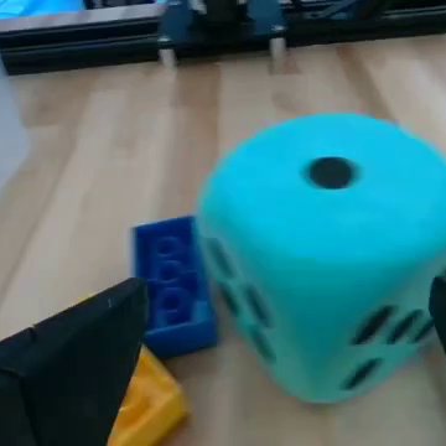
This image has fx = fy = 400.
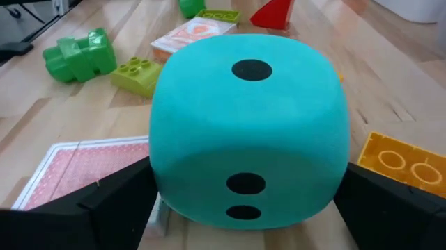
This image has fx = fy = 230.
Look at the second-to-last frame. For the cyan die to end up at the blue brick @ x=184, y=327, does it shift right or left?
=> Left.
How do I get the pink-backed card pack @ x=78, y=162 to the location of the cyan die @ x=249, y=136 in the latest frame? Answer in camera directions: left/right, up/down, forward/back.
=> 10.4 cm right, 2.1 cm up, 8.6 cm back.
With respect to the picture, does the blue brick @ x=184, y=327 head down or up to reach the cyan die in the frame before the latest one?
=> Up.
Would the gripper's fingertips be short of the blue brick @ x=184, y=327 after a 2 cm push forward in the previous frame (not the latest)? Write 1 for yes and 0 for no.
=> 1
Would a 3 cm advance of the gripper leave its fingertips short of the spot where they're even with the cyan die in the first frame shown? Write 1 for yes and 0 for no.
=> 0
